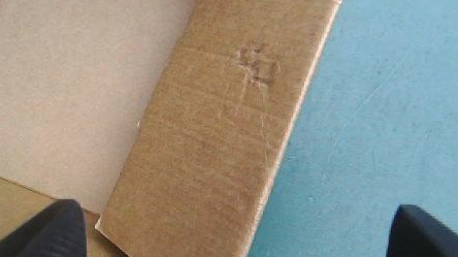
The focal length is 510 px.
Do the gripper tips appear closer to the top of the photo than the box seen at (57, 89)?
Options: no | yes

no

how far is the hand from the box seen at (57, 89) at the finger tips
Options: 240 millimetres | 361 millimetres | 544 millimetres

240 millimetres

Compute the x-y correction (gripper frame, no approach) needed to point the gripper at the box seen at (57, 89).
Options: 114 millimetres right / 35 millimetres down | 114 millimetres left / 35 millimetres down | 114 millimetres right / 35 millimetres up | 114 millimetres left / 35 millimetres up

114 millimetres left / 35 millimetres down

